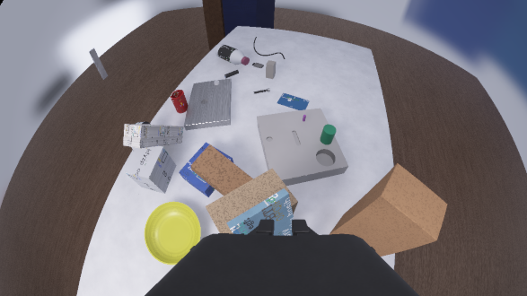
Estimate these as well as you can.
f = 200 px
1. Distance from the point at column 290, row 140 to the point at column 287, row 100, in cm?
17.8
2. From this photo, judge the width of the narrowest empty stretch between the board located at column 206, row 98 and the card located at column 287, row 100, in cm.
13.5
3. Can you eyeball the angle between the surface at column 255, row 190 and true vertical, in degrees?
90
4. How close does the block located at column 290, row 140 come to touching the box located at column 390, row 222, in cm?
9.4
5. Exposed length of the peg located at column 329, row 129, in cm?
3.9
